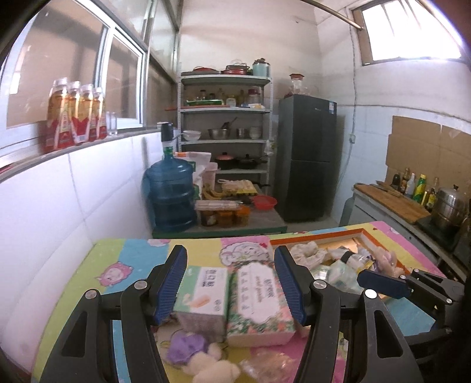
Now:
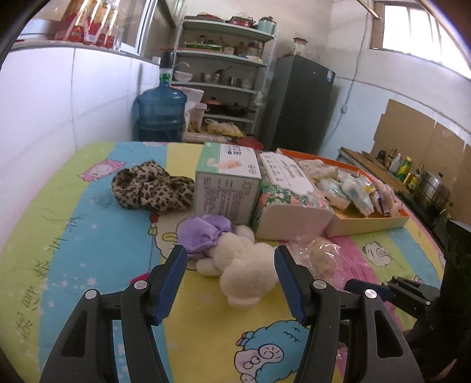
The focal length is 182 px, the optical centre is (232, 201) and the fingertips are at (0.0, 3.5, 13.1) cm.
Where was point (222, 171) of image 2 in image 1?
[193, 309]
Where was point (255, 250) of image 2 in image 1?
[215, 366]
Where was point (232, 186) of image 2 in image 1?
[202, 319]
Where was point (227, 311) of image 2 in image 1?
out of view
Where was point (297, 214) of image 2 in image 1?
[255, 338]
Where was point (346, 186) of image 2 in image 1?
[333, 279]
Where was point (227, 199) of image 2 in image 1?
[203, 324]
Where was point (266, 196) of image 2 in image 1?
[230, 325]
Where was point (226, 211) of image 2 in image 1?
[204, 329]
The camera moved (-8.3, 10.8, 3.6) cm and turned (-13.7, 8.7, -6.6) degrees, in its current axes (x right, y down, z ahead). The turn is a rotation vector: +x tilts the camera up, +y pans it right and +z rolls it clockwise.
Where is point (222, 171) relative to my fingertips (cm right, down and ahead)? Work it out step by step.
In image 1: (193, 309)
Lens distortion: too large to triangulate
Estimated depth ≈ 17.5 cm
Right of the camera = (x − centre x) × depth ÷ focal length = (222 − 232) × 17.5 ÷ 182 = -1.0 cm
Down from the camera = (y − centre y) × depth ÷ focal length = (171 − 201) × 17.5 ÷ 182 = -2.9 cm
From the fingertips = (right, down, depth) − fingertips = (-1.0, -2.9, 17.5) − (0.0, 3.5, 13.1) = (-1.0, -6.4, 4.4) cm
Between the fingers? no
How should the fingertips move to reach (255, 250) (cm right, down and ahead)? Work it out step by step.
In image 1: (215, 366)
Lens distortion: too large to triangulate
Estimated depth ≈ 14.4 cm
Right of the camera = (x − centre x) × depth ÷ focal length = (255 − 232) × 14.4 ÷ 182 = 1.8 cm
Down from the camera = (y − centre y) × depth ÷ focal length = (250 − 201) × 14.4 ÷ 182 = 3.9 cm
From the fingertips = (right, down, depth) − fingertips = (1.8, 3.9, 14.4) − (0.0, 3.5, 13.1) = (1.8, 0.4, 1.3) cm
Between the fingers? maybe
